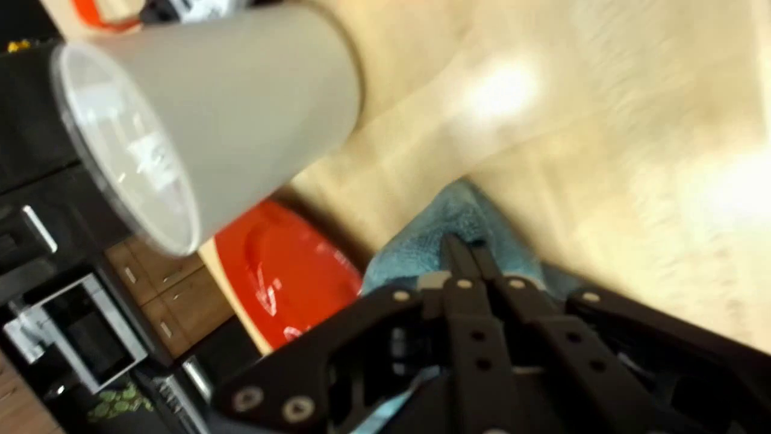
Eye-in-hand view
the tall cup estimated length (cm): 15
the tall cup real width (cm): 9
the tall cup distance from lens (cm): 18
